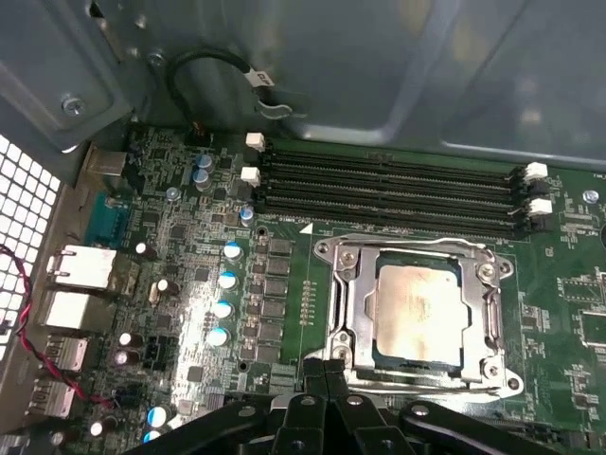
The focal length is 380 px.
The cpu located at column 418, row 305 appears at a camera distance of 17.7 centimetres.
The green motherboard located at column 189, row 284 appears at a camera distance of 18.5 centimetres.
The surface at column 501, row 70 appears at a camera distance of 15.4 centimetres.
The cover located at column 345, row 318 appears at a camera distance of 17.7 centimetres.
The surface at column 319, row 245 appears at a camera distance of 19.3 centimetres.
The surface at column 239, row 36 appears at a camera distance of 15.4 centimetres.
